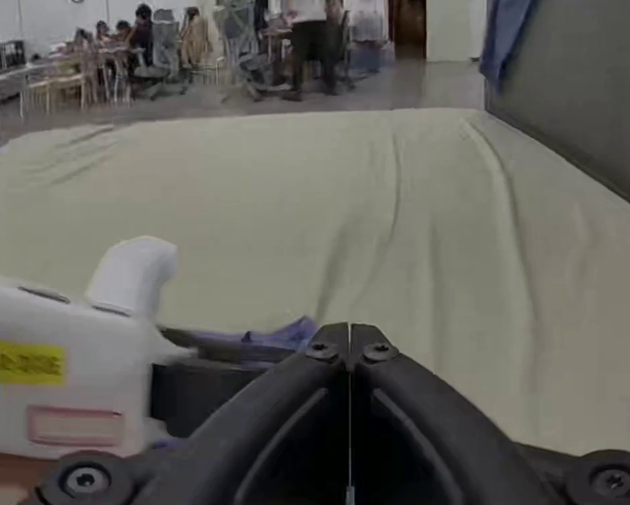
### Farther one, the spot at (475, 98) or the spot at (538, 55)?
the spot at (475, 98)

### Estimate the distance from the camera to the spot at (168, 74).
422 cm

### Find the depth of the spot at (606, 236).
50 cm

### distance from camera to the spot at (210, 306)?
48 cm

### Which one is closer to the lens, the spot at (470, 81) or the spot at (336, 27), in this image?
the spot at (336, 27)

